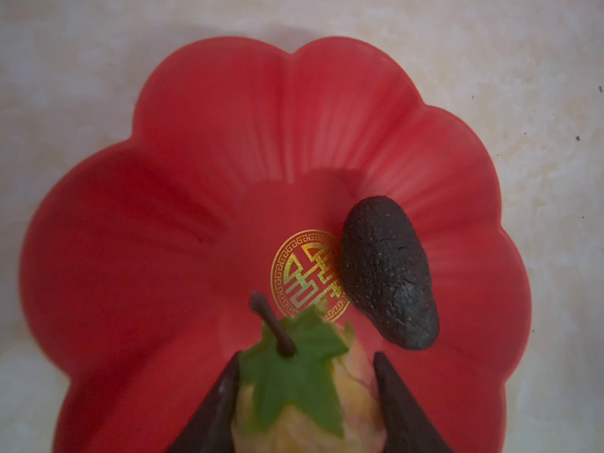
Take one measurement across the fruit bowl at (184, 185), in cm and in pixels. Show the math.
True span ≈ 24.7 cm
Edge pixels: (23, 245), (514, 245)
Apparent span = 514 − 23 = 491 px
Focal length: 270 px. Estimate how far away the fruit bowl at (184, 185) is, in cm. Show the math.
Distance = focal length × true span ÷ apparent span = 270 × 24.7 ÷ 491 = 13.6 cm
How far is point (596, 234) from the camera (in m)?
0.288
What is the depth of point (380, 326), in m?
0.159
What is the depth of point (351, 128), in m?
0.177
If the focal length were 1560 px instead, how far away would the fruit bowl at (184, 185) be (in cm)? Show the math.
Distance = focal length × true span ÷ apparent span = 1560 × 24.7 ÷ 491 = 78.5 cm
